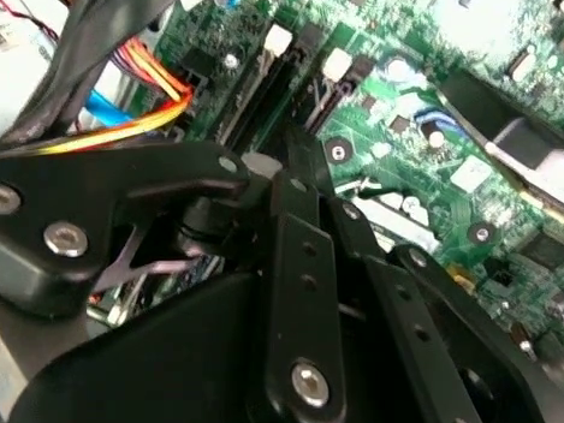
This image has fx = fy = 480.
Input: Tell me how far into the scene the point at (186, 301) sits, measured from the camera.
A. 7.9 centimeters
B. 13.2 centimeters
C. 22.1 centimeters
Output: A.
Input: Tell me how far into the scene the point at (90, 279) sits, measured from the camera.
A. 4.5 centimeters
B. 7.2 centimeters
C. 2.8 centimeters
D. 1.8 centimeters
Output: B.
Input: Tell me how far into the scene the point at (67, 93) sits, measured from the camera.
A. 6.9 centimeters
B. 12.4 centimeters
Output: B.
Input: Tell me how far into the scene the point at (378, 144) sits, measured from the camera.
A. 5.5 centimeters
B. 10.2 centimeters
C. 3.0 centimeters
D. 18.9 centimeters
Output: D.
Input: Tell me how far into the scene the point at (53, 347) sits, measured from the camera.
A. 32.7 centimeters
B. 6.9 centimeters
C. 19.5 centimeters
D. 11.6 centimeters
Output: B.
Input: Tell me how far into the scene the point at (105, 39) sits, measured from the camera.
A. 5.6 centimeters
B. 10.2 centimeters
C. 18.8 centimeters
Output: B.
Input: is the point at (197, 332) further away than 10 centimeters from cam
A. Yes
B. No
Output: B.
